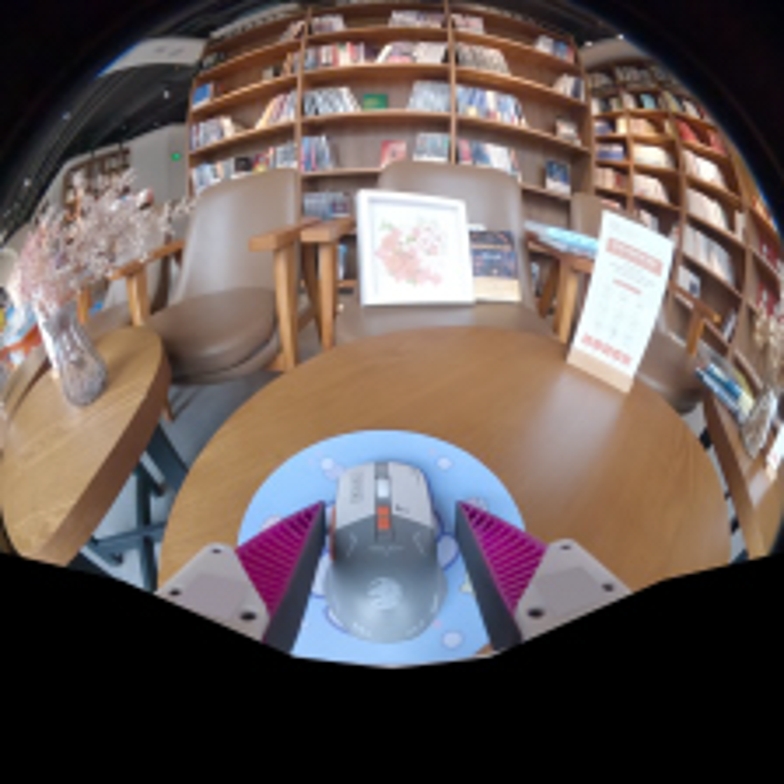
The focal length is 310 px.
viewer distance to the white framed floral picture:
27.4in.
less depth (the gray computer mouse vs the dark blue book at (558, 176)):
The gray computer mouse.
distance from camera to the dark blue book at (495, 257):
30.1in.
